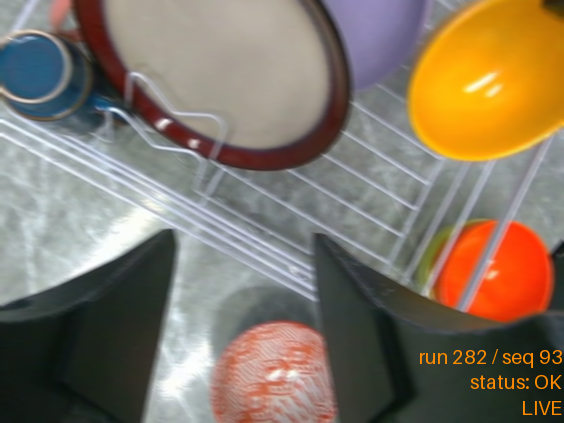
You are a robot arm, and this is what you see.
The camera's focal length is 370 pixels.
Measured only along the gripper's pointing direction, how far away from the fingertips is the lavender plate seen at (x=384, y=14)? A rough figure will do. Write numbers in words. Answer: eighteen centimetres
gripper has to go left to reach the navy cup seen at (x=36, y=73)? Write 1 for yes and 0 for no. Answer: 1
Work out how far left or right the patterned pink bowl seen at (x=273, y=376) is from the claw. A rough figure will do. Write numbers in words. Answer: right two centimetres
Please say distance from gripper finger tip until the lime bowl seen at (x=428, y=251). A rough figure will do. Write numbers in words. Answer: twenty-seven centimetres
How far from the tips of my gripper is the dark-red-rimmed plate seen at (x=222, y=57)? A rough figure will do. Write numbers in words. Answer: sixteen centimetres
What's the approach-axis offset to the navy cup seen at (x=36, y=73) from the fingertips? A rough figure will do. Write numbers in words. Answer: fourteen centimetres
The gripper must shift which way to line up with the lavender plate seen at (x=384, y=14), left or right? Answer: right
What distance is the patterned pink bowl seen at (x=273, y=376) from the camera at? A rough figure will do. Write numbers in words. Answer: thirty-seven centimetres
